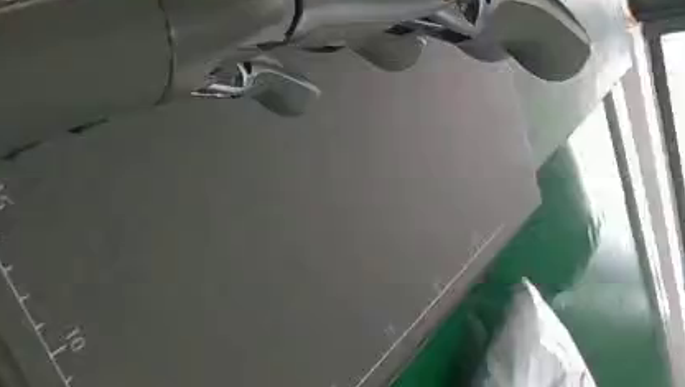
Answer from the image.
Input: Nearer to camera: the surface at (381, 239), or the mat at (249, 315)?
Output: the mat at (249, 315)
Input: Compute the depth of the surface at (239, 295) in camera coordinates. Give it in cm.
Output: 29.4 centimeters
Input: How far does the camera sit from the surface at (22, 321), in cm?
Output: 22.9 centimeters
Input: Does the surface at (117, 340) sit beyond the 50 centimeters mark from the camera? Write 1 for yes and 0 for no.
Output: 0
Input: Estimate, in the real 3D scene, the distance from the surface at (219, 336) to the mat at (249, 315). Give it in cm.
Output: 1.6 centimeters
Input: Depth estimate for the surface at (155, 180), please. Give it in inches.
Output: 10.6 inches
